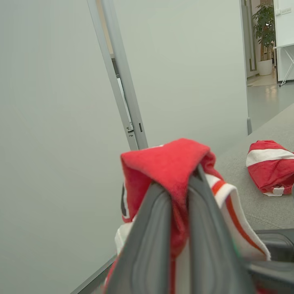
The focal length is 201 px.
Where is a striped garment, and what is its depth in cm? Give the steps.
Location: (275, 166)
Edges: (267, 195), (288, 150)
Size in the image = sqrt((288 - 267)^2 + (195 - 150)^2) = 50 px
True size: about 11.3 cm
Depth = focal length * true size / size in the image = 201 * 11.3 / 50 = 45.4 cm
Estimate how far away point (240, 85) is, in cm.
130.7
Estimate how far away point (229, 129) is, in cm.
125.0
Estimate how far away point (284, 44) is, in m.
3.295
